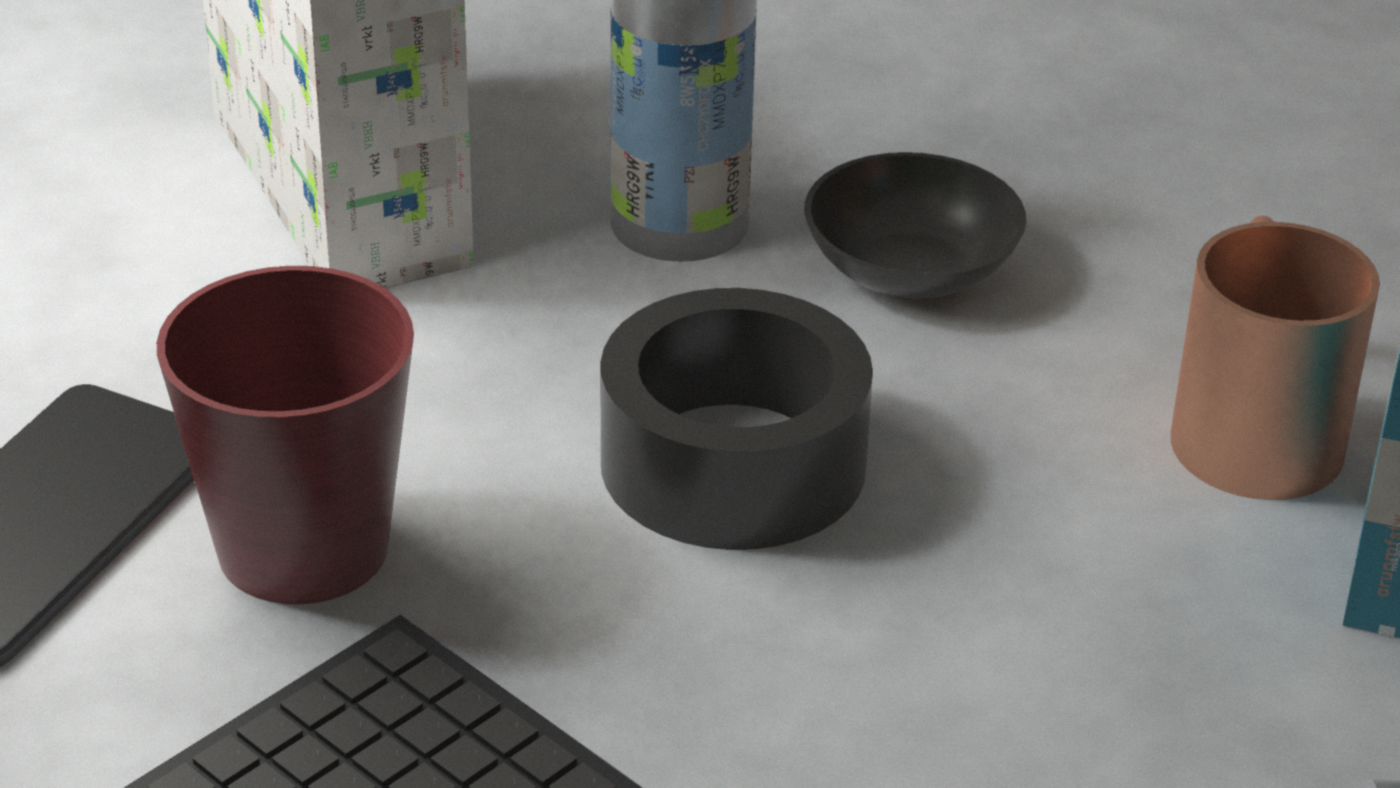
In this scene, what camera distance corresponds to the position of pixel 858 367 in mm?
1095

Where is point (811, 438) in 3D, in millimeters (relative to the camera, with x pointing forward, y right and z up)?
(1059, 42, -17)

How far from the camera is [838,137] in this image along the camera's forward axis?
1316mm

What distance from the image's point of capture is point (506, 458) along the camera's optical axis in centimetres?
112.3

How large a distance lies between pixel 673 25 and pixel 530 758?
34.0cm

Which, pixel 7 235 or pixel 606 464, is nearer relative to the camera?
pixel 606 464

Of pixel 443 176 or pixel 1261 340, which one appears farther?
pixel 443 176

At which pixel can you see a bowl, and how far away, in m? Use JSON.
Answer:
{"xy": [914, 222], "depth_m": 1.251}

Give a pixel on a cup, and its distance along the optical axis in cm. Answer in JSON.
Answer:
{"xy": [295, 468], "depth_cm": 100.0}

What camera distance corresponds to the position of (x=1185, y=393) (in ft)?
3.654

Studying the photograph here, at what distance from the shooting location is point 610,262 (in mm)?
1232

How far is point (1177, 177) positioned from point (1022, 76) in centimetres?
10.7

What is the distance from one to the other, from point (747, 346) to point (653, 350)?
0.042 m

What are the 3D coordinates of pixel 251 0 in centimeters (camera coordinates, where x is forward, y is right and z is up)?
(120.2, -19.0, 16.6)

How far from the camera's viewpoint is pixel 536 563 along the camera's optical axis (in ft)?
3.519

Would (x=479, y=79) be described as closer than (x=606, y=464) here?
No

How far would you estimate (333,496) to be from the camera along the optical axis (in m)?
1.016

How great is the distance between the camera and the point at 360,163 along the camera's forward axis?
1170mm

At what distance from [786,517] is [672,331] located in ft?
0.308
